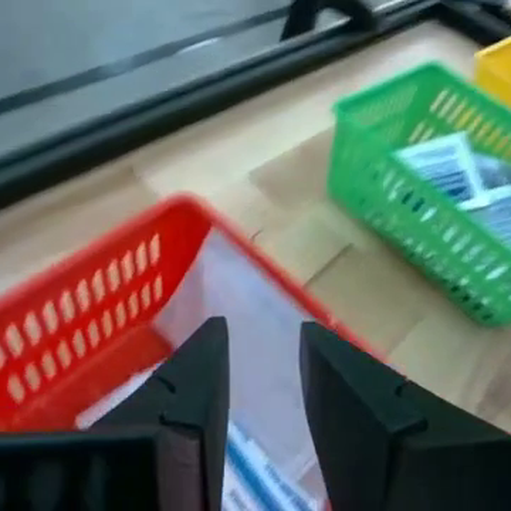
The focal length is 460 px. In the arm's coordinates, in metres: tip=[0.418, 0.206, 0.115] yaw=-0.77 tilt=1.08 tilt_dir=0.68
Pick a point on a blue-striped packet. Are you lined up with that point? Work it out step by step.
Blue-striped packet: at (260, 476)
Spot straight below the gripper: (199, 467)
Error right in the image ≈ 0.020 m
Error up in the image ≈ -0.006 m
Image right, in the arm's axes = (cos(yaw), sin(yaw)) = (cos(-0.77), sin(-0.77)) = (0.718, -0.696)
Image up, in the arm's axes = (-sin(yaw), cos(yaw)) = (0.696, 0.718)
Move = error right × image right + error up × image up = 0.020 × (0.718, -0.696) + (-0.006) × (0.696, 0.718) = (0.010, -0.018) m
New position = tip + move = (0.418, 0.206) + (0.010, -0.018) = (0.428, 0.188) m
Distance to move = √(0.010² + (-0.018)²) = 0.021 m
Lined up (within 0.02 m)? 0.021 ≥ 0.02, so no
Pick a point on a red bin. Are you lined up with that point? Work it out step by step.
Red bin: at (56, 341)
Spot straight below the gripper: (199, 467)
Error right in the image ≈ -0.062 m
Error up in the image ≈ 0.034 m
Image right, in the arm's axes = (cos(yaw), sin(yaw)) = (cos(-0.77), sin(-0.77)) = (0.718, -0.696)
Image up, in the arm's axes = (-sin(yaw), cos(yaw)) = (0.696, 0.718)
Move = error right × image right + error up × image up = -0.062 × (0.718, -0.696) + 0.034 × (0.696, 0.718) = (-0.021, 0.068) m
New position = tip + move = (0.418, 0.206) + (-0.021, 0.068) = (0.397, 0.274) m
Distance to move = √((-0.021)² + 0.068²) = 0.071 m
Lined up (within 0.02 m)? 0.071 ≥ 0.02, so no
